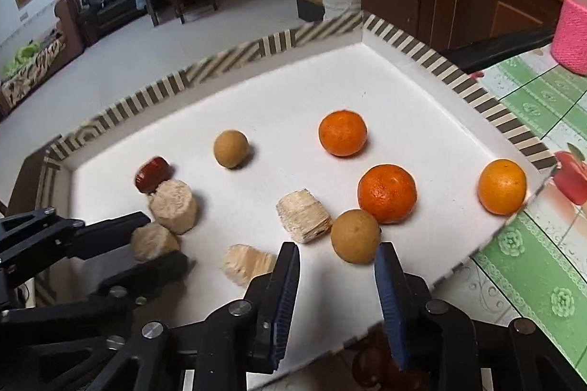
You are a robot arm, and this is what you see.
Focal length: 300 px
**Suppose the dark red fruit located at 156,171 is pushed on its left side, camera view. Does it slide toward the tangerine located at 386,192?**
yes

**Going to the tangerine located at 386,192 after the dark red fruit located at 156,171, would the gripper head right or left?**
right

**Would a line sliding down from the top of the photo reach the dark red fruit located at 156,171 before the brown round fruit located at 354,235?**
yes

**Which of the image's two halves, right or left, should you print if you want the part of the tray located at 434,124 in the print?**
right

